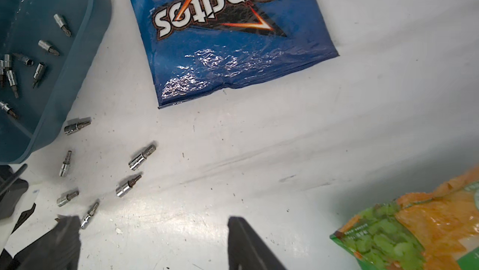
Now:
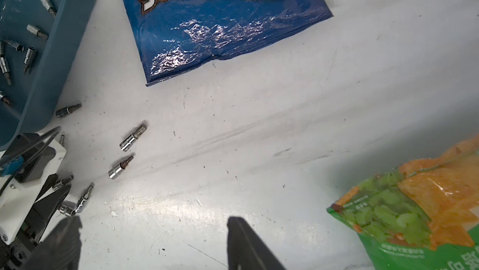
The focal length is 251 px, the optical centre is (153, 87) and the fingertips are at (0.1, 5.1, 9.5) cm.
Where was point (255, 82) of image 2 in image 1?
[263, 111]
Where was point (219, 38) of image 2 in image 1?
[232, 68]
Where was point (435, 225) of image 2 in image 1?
[428, 254]
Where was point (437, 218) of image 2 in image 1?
[430, 248]
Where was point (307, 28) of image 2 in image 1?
[315, 64]
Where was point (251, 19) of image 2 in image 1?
[263, 52]
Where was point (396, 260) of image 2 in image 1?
out of view
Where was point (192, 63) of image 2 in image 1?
[204, 89]
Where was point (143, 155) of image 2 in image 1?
[151, 174]
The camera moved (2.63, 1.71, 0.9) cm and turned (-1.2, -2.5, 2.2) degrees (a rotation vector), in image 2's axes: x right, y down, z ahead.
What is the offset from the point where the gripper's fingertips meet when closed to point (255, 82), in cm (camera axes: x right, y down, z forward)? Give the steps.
Match in image 1: (263, 111)
Lens distortion: small
Corrected for the turn = (263, 111) rotated by (1.2, 2.5, -2.2) degrees = (277, 102)
Shift in x = 277 − 255 = 22 px
Pixels from centre = 277 − 153 = 124 px
Depth = (focal length × move right − pixels from centre × move ahead) / shift = (251 × 2.63 − 124 × 0.9) / 22 = (660.13 − 111.6) / 22 = 548.53 / 22 = 24.9 cm
Right of the camera = (x − centre x) × depth / focal length = (255 − 153) × 24.9 / 251 = 10.1 cm
Down from the camera = (y − centre y) × depth / focal length = (82 − 87) × 24.9 / 251 = -0.5 cm
From the fingertips = (right, down, depth) − fingertips = (10.1, -0.5, 24.9) − (0.1, 5.1, 9.5) = (10.0, -5.6, 15.4) cm
Between the fingers? no
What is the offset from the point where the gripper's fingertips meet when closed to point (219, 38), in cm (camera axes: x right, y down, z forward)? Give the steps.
Match in image 1: (232, 68)
Lens distortion: small
Corrected for the turn = (232, 68) rotated by (1.2, 2.5, -2.2) degrees = (243, 59)
Shift in x = 243 − 219 = 24 px
Pixels from centre = 243 − 153 = 90 px
Depth = (focal length × move right − pixels from centre × move ahead) / shift = (251 × 2.63 − 90 × 0.9) / 24 = (660.13 − 81) / 24 = 579.13 / 24 = 24.1 cm
Right of the camera ≈ 6.3 cm
Down from the camera ≈ -4.4 cm
From the fingertips = (right, down, depth) − fingertips = (6.3, -4.4, 24.1) − (0.1, 5.1, 9.5) = (6.2, -9.5, 14.6) cm
Between the fingers? no
